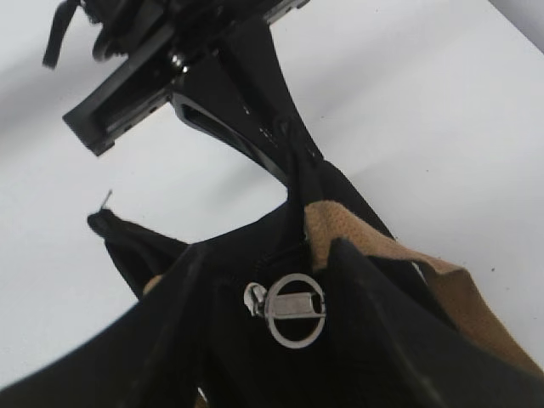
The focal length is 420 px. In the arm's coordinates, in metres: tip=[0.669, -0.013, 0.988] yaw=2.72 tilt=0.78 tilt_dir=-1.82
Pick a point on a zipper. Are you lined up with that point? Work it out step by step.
Zipper: at (289, 307)
Where the gripper would land, going straight down: (280, 285)
Error right in the picture ≈ 0.002 m
Error up in the picture ≈ -0.008 m
Picture right, in the arm's axes = (cos(yaw), sin(yaw)) = (cos(2.72), sin(2.72)) = (-0.912, 0.409)
Picture up, in the arm's axes = (-sin(yaw), cos(yaw)) = (-0.409, -0.912)
Move = error right * picture right + error up * picture up = 0.002 * (-0.912, 0.409) + (-0.008) * (-0.409, -0.912) = (0.001, 0.008) m
Goal = tip + move = (0.669, -0.013) + (0.001, 0.008) = (0.670, -0.005) m
Length of the move = sqrt(0.001^2 + 0.008^2) = 0.008 m
Lined up (within 0.02 m)? 0.008 < 0.02, so yes
